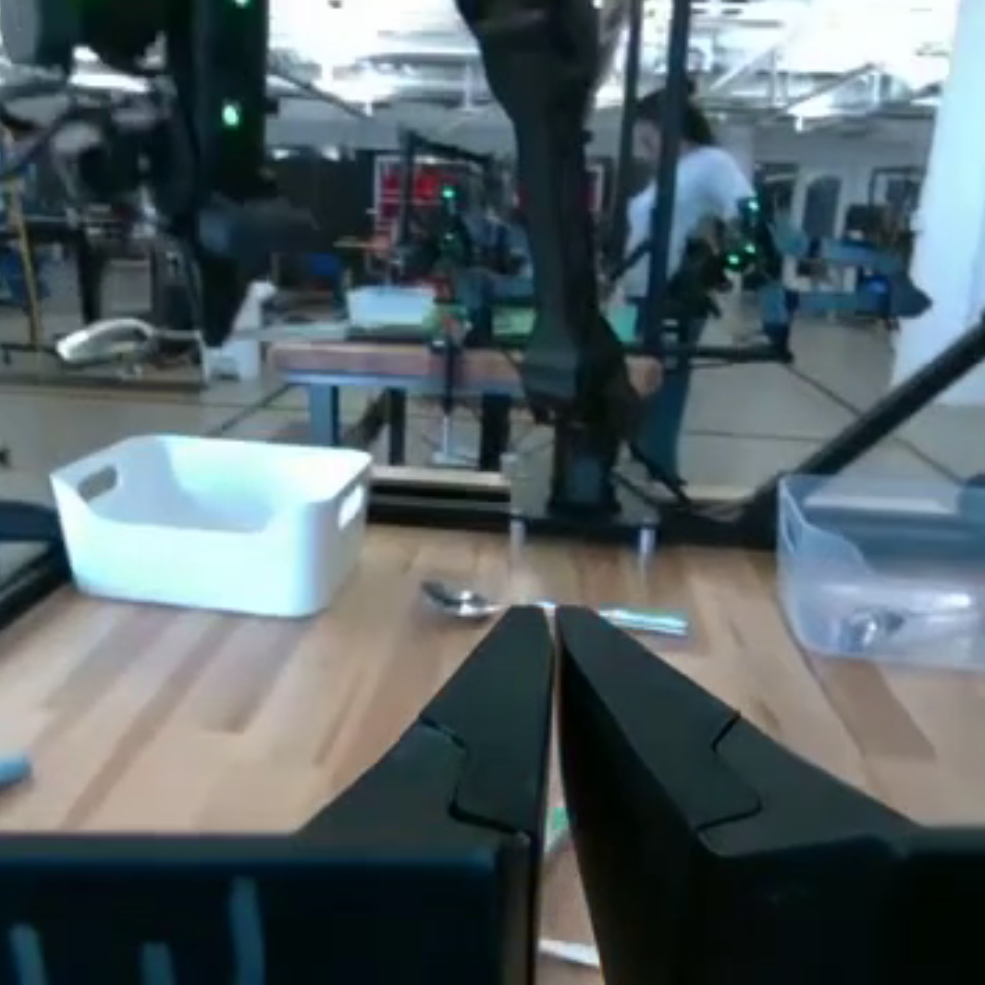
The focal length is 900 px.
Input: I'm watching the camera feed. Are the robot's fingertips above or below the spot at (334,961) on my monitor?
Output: The robot's fingertips appear above the spot at (334,961) in the photo.
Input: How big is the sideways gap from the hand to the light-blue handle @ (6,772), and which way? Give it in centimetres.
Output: Estimate: 22.2 centimetres to the left.
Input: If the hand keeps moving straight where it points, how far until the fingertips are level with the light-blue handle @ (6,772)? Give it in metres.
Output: 0.241 metres in the pointing direction.
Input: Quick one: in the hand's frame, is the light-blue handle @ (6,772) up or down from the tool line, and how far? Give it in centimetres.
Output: You'd move 20.2 centimetres down.
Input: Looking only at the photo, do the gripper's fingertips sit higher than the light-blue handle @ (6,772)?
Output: Yes.
